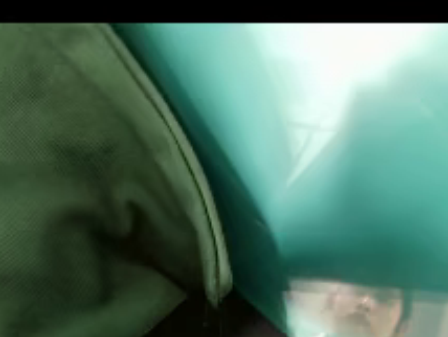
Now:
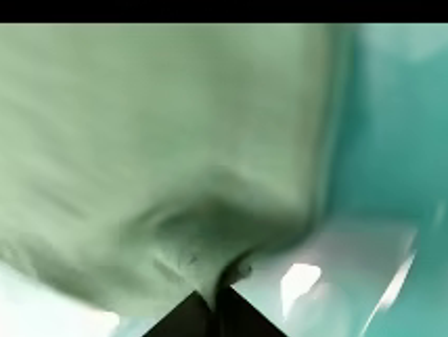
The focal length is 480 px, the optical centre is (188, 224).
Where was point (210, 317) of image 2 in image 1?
on the gripper
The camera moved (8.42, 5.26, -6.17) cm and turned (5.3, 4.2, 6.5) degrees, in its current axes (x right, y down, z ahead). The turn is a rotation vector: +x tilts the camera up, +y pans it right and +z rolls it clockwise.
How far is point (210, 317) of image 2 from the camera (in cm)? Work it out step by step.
Match in image 1: it moves with the camera, so can't triangulate
Depth by eye ≈ 13.9 cm
